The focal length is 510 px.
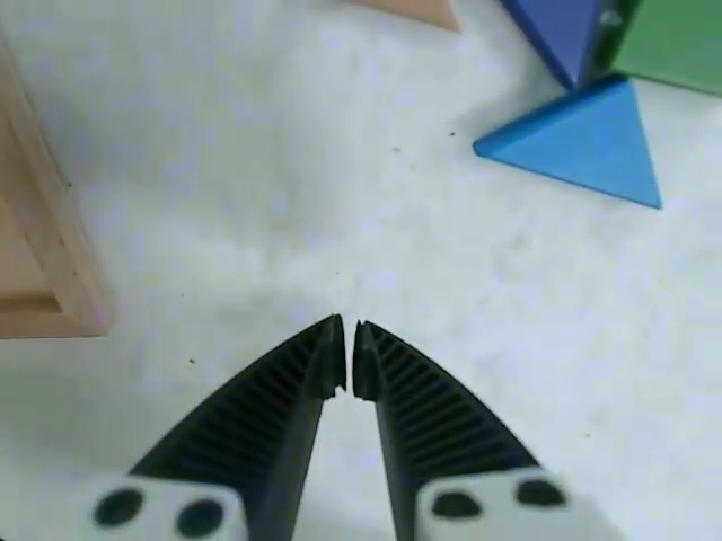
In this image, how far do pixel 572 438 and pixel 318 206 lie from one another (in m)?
0.12

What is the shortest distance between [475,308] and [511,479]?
0.08 m

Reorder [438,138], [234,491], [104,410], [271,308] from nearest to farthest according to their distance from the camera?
1. [234,491]
2. [438,138]
3. [271,308]
4. [104,410]

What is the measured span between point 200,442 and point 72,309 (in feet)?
0.27

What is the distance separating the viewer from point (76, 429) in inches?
7.31

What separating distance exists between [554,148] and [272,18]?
0.224 feet

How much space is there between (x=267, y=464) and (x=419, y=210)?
0.07m

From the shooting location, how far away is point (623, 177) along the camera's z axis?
0.391 feet

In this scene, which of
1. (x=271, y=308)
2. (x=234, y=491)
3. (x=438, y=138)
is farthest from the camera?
(x=271, y=308)

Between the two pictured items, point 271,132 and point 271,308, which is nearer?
point 271,132

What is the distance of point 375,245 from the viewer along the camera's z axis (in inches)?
5.50

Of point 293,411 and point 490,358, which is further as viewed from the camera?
point 490,358

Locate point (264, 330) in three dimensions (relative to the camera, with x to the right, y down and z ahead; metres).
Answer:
(-0.033, 0.019, 0.157)

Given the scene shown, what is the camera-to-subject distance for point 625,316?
0.15m

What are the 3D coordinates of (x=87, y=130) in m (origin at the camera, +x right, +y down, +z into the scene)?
(-0.069, -0.034, 0.124)

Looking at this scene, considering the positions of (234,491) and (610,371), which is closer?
(234,491)

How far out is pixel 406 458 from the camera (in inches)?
3.47

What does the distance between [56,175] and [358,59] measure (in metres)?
0.08

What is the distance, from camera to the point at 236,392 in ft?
0.33

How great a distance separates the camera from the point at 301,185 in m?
0.13

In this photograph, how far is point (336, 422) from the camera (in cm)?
18.0

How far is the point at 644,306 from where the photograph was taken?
0.15 metres

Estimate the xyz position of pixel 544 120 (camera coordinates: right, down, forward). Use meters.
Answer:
(0.038, -0.034, 0.114)
